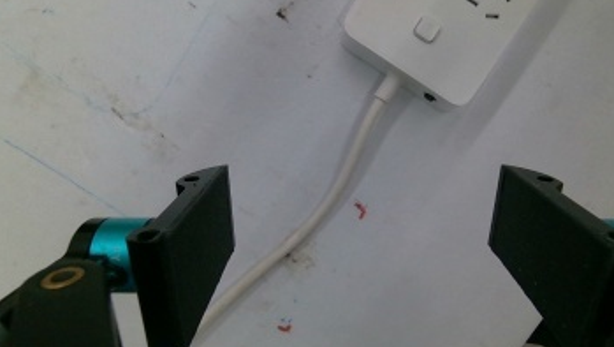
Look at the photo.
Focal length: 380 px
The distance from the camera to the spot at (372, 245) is 0.250 meters.
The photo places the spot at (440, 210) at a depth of 0.246 meters.
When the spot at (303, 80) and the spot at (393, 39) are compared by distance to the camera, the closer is the spot at (393, 39).
